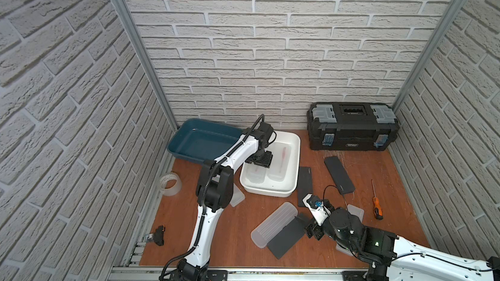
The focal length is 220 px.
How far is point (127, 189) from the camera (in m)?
0.853
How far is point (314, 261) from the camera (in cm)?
80.5
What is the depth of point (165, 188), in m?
0.993
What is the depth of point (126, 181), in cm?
84.7
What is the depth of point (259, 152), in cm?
84.6
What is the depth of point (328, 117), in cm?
103.9
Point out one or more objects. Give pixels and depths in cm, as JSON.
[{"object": "clear tape roll", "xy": [172, 191], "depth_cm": 95.7}, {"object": "black plastic toolbox", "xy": [332, 126], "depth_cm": 101.3}, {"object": "orange handled screwdriver", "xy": [378, 210], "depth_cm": 90.1}, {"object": "black pencil case tilted", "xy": [341, 178], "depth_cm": 102.7}, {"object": "ribbed translucent pencil case", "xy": [271, 225], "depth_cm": 87.1}]
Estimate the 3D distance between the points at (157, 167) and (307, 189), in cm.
75.0
